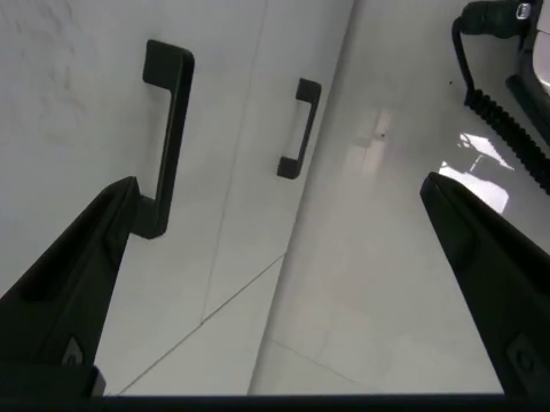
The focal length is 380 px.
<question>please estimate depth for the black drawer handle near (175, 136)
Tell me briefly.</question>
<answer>20.0 centimetres.</answer>
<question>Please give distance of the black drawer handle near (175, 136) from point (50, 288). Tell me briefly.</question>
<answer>Just about 13.1 centimetres.</answer>
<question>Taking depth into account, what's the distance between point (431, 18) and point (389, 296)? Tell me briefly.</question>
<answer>Best guess: 36.4 centimetres.</answer>
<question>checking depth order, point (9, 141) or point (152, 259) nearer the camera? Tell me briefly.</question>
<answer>Should be point (9, 141).</answer>
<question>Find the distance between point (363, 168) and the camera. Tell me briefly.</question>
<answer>It's roughly 50.7 centimetres from the lens.</answer>
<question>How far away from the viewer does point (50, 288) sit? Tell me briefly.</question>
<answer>The camera is 8.2 centimetres from point (50, 288).</answer>
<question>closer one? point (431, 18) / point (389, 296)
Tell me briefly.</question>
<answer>I'd say point (431, 18).</answer>
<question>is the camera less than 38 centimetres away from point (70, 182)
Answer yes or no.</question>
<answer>Yes.</answer>
